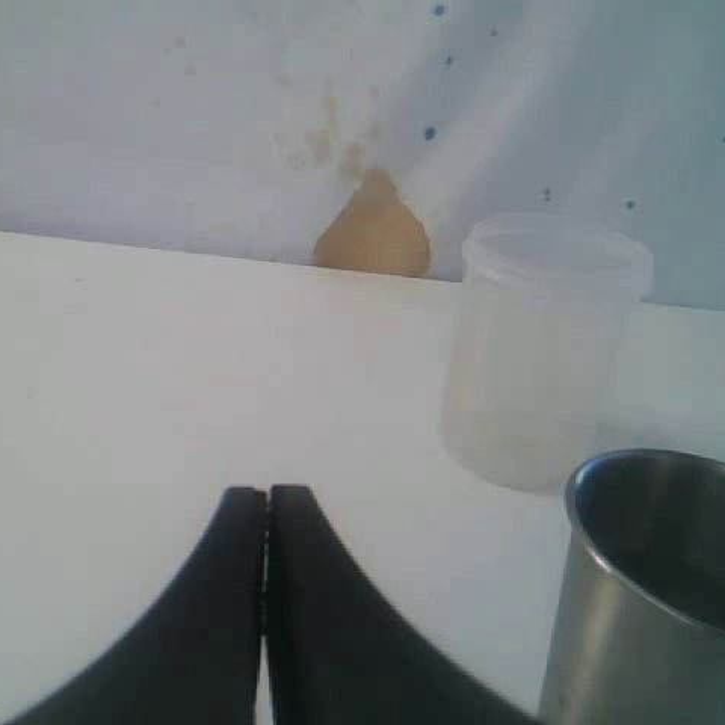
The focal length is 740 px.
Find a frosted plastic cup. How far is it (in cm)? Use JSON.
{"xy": [553, 286], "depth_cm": 38.6}
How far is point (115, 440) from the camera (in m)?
0.465
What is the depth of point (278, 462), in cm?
45.2
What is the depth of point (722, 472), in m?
0.263
